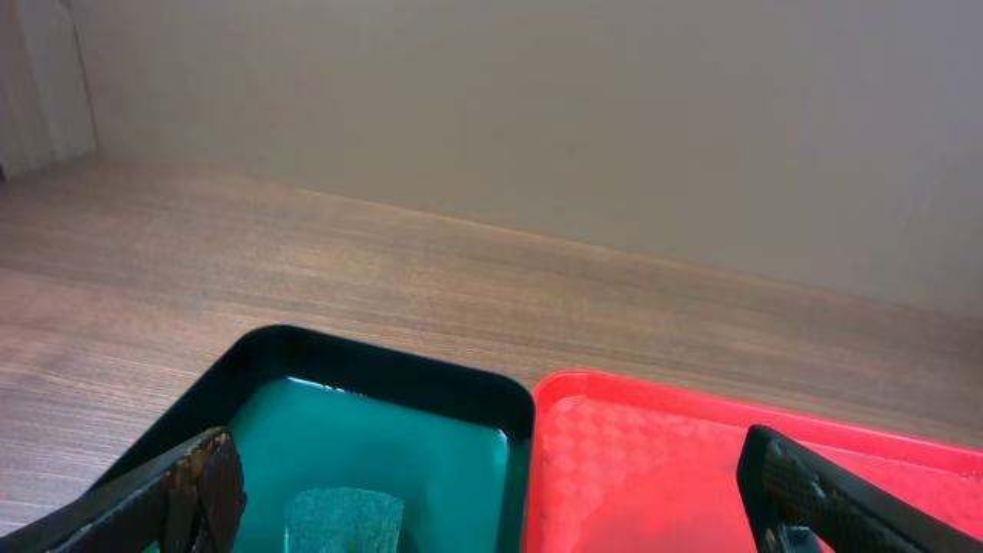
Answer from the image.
The lateral correction needed for the green sponge at [346, 524] is to the left.
Taken left-right from the claw, the dark green tray at [386, 377] is located 6.9 centimetres left.
The forward offset of the green sponge at [346, 524] from the gripper's fingertips along the approach axis is 8.1 centimetres.
